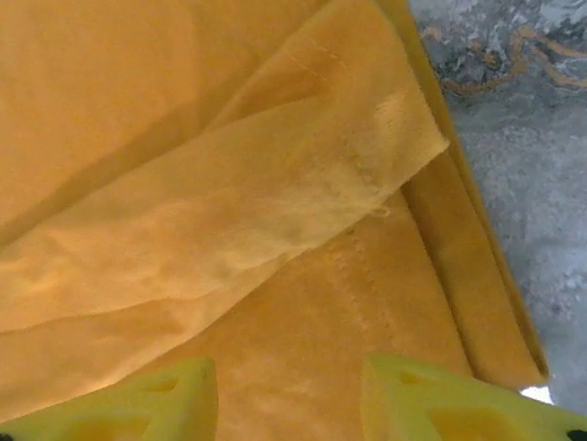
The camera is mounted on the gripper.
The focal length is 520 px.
What distance is point [491, 325] from the camera at? Reply in plain English. Answer: Roughly 4.9 in.
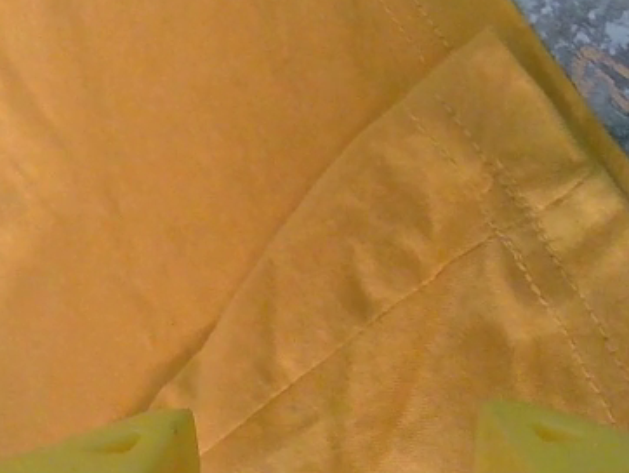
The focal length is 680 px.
What distance is point [176, 108] from the camera at? Reply in plain English. Answer: Roughly 6.8 in.
